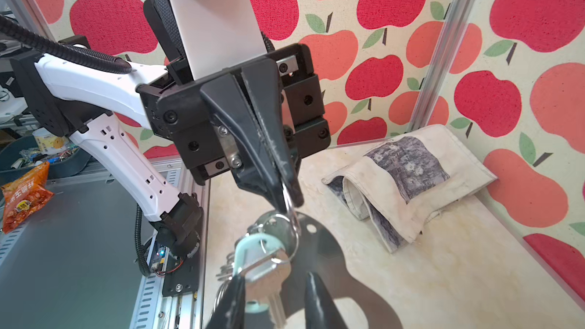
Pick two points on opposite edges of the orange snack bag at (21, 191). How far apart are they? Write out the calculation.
Physical size: about 10.1 cm
Endpoints: (15, 180), (34, 212)
Apparent size = sqrt((34 - 15)^2 + (212 - 180)^2) = 37 px
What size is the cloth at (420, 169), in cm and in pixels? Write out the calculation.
Physical size: about 34.8 cm
Endpoints: (357, 218), (459, 140)
Apparent size = sqrt((459 - 357)^2 + (218 - 140)^2) = 128 px
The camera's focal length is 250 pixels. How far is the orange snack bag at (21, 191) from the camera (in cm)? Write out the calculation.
Depth = focal length * physical size / apparent size = 250 * 10.1 / 37 = 68.2 cm
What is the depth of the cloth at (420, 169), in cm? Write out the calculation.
Depth = focal length * physical size / apparent size = 250 * 34.8 / 128 = 68.0 cm
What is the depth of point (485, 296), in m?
0.482
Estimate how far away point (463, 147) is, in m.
0.657
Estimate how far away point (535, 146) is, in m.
0.533
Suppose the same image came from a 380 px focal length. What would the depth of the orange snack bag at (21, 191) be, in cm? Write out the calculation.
Depth = focal length * physical size / apparent size = 380 * 10.1 / 37 = 103.7 cm
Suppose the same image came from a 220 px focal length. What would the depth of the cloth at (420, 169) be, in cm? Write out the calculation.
Depth = focal length * physical size / apparent size = 220 * 34.8 / 128 = 59.8 cm
